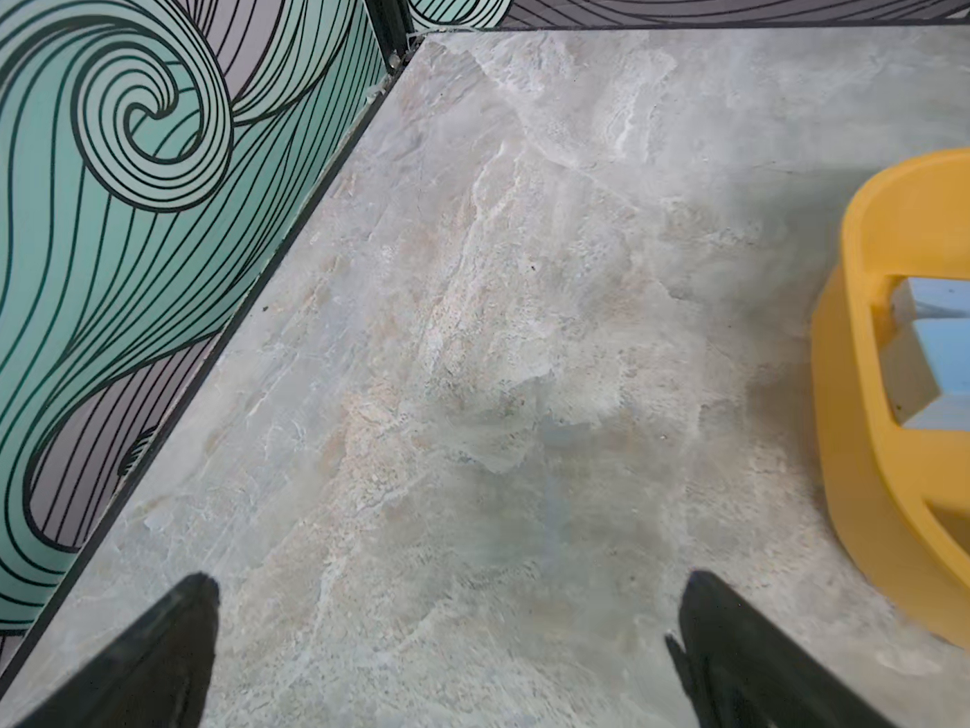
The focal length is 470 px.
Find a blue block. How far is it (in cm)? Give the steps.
Pixel: (961, 374)
Edge pixels: (965, 318), (965, 430)
Size in pixels = 430 − 318 = 112 px
Real size ≈ 4.0 cm
Depth = focal length × real size / size in pixels = 470 × 4.0 / 112 = 16.8 cm
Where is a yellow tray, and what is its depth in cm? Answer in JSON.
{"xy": [901, 512], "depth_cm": 12.4}
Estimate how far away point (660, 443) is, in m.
0.208
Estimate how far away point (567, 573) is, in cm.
19.1
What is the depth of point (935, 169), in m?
0.177
